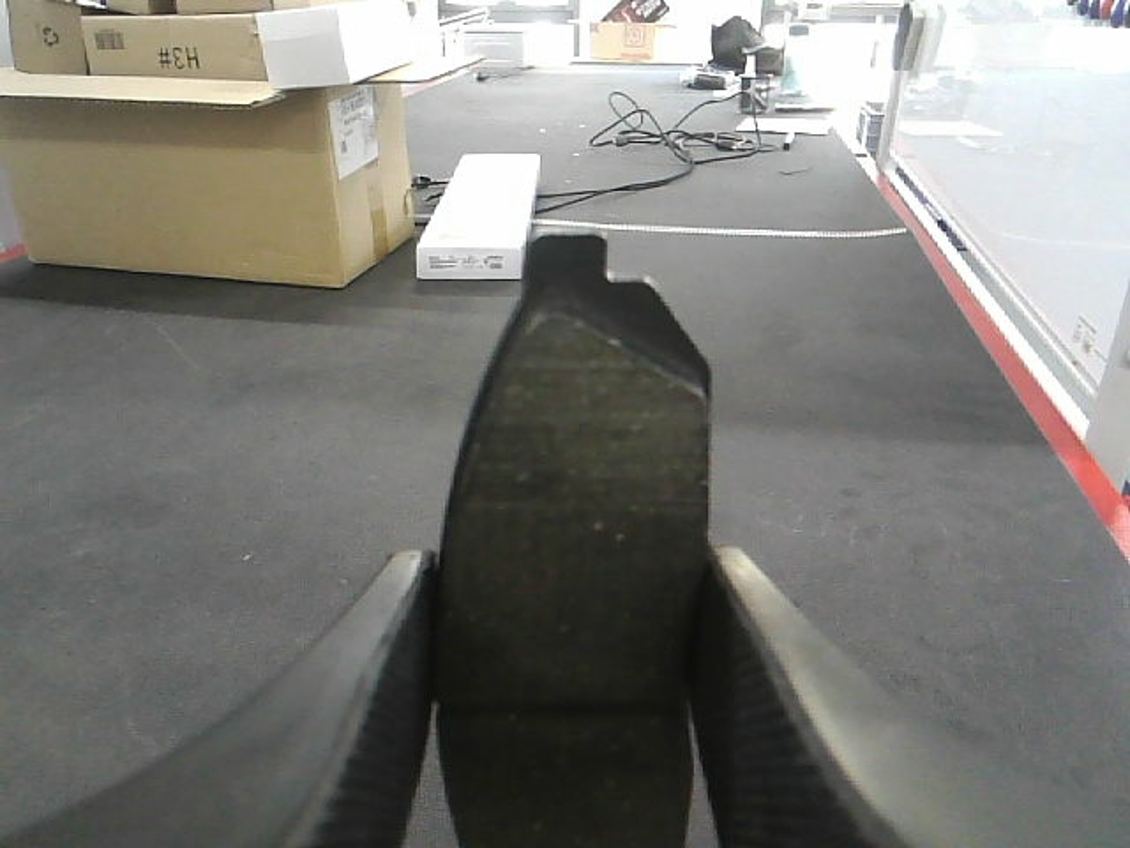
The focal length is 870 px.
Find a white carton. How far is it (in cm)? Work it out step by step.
Position in the image: (481, 211)
Edge pixels: (431, 217), (534, 217)
Size in pixels = 534 - 431 = 103 px
Actual size ≈ 14.3 cm
Depth = focal length · actual size / size in pixels = 870 · 14.3 / 103 = 120.8 cm
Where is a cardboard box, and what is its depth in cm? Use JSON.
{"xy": [193, 168], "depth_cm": 105.6}
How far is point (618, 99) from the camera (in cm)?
249.9
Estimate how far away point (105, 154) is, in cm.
107.2
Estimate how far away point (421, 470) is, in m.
0.711
